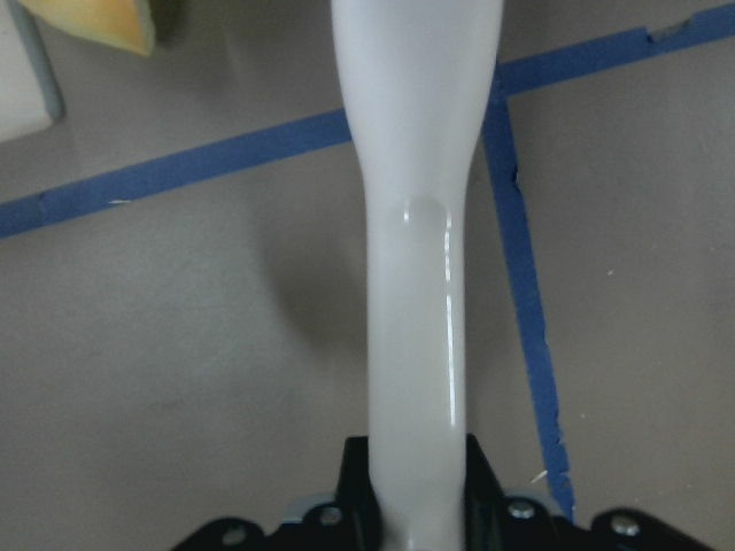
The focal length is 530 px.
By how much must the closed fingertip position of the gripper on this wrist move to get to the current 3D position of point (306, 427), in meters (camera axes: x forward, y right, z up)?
(0.030, -0.035, 0.004)

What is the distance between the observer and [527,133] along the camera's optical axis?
0.17 m

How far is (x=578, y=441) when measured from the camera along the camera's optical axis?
0.676ft

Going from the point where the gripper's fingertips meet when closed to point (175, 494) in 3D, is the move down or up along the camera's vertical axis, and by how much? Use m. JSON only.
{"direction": "down", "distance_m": 0.020}

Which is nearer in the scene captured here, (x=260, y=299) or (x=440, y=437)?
(x=440, y=437)

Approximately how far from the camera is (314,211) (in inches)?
6.71

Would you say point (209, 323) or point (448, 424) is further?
point (209, 323)

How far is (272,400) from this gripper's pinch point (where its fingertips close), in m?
0.06

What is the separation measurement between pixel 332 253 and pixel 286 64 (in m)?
0.06

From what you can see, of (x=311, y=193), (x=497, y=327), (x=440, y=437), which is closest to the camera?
(x=440, y=437)

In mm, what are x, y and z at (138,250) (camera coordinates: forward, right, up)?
(167, -72, 8)

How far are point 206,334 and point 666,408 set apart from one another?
0.17m

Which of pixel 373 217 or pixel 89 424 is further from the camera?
pixel 89 424

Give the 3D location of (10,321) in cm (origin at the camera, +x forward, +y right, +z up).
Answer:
(16.8, -11.4, -1.4)

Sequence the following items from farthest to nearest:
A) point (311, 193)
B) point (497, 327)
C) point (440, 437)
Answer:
point (497, 327)
point (311, 193)
point (440, 437)

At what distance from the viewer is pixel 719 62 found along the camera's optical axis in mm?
173

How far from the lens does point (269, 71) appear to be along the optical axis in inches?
6.22

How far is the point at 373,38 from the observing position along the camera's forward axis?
0.390 feet

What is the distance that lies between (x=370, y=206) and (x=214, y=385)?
0.09 meters

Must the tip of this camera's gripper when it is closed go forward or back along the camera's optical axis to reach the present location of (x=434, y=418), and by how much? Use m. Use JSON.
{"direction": "back", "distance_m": 0.034}

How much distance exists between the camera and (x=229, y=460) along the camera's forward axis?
0.19 m

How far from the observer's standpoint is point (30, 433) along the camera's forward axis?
0.587 ft

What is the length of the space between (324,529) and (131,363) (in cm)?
10.1

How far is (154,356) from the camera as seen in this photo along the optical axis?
0.18m

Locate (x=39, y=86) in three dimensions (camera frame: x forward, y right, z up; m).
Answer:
(0.151, -0.094, 0.054)

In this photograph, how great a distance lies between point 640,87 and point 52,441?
22.8 cm

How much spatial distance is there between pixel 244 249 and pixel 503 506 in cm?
10.7
